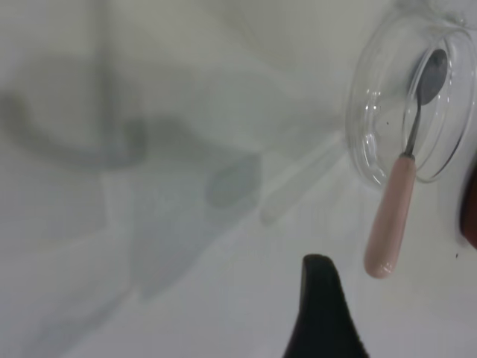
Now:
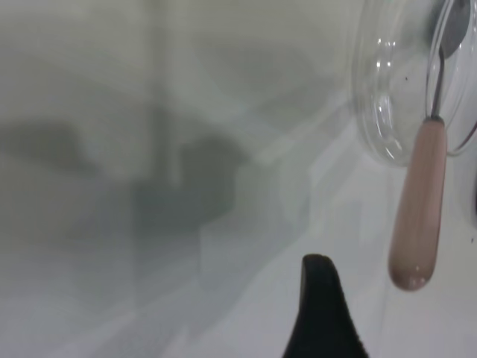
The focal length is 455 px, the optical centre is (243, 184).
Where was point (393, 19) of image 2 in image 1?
[380, 75]
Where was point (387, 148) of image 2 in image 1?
[373, 175]
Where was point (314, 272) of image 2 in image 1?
on the gripper
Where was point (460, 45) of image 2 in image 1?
[439, 93]
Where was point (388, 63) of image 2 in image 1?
[375, 108]
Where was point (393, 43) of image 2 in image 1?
[379, 93]
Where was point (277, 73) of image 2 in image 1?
[287, 115]
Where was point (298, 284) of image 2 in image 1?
[295, 282]
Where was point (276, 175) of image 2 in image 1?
[283, 192]
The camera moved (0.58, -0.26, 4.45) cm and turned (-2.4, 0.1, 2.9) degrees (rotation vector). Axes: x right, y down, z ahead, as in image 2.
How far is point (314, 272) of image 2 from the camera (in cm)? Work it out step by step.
Same point in image 1: it moves with the camera, so can't triangulate
Depth by eye ≈ 11.2 cm
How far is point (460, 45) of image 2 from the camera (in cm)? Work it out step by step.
Same point in image 1: (439, 93)
Lens distortion: small
With the camera's turn undone = (439, 93) rotated by (2.4, -0.1, -2.9) degrees = (435, 63)
Parallax in x = 435 - 460 = -25 px
Pixels from centre = 435 - 243 = 192 px
Depth = (focal length * move right - pixels from centre * move ahead) / parallax = (455 * 0.58 - 192 * 4.45) / (-25) = (263.9 - 854.4) / (-25) = -590.5 / (-25) = 23.6 cm
